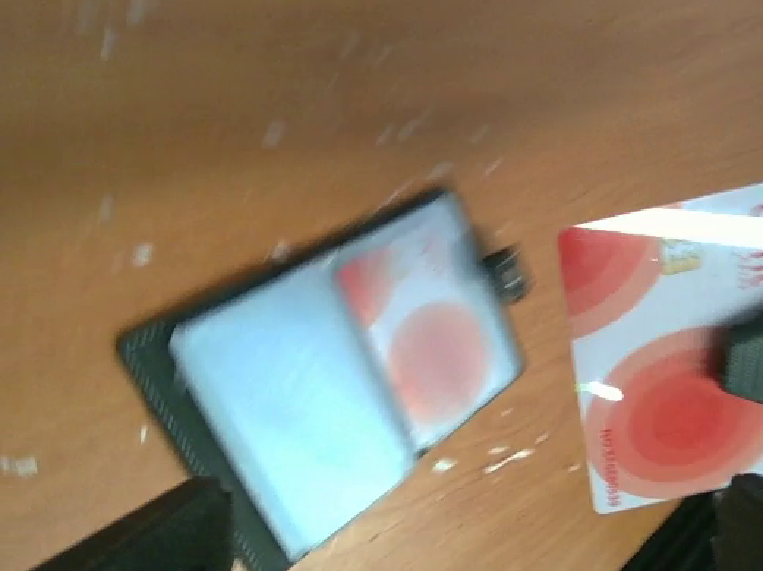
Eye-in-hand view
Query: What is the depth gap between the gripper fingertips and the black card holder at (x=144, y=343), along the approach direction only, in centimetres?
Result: ~9.5 cm.
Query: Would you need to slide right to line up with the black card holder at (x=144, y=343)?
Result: Nope.
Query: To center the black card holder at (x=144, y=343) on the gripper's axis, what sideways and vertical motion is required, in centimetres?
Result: 11.0 cm to the left, 2.1 cm down.
